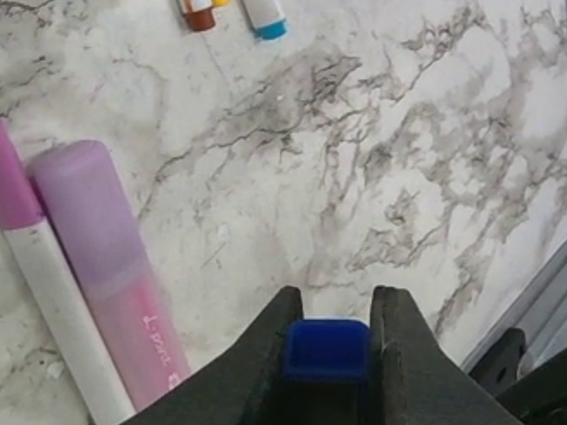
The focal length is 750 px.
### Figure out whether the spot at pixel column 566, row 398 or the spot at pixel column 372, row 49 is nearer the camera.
spot at pixel column 566, row 398

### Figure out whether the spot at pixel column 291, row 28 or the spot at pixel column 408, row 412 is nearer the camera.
spot at pixel column 408, row 412

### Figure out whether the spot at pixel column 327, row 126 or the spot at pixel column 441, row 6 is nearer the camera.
spot at pixel column 327, row 126

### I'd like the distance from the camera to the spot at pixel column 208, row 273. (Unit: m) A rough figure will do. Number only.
0.29

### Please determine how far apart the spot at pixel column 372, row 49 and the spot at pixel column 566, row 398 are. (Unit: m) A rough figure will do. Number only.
0.26

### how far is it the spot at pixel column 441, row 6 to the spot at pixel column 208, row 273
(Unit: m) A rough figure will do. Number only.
0.22

